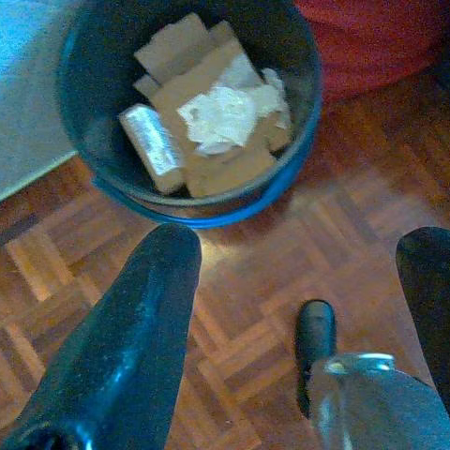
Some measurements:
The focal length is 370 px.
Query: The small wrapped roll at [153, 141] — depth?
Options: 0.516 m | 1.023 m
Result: 0.516 m
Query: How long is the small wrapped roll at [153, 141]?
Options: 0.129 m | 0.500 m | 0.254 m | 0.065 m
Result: 0.129 m
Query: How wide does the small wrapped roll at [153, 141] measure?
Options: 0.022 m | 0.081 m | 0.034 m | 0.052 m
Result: 0.052 m
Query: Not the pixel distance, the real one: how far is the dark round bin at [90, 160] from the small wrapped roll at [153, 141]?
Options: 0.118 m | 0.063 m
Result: 0.118 m
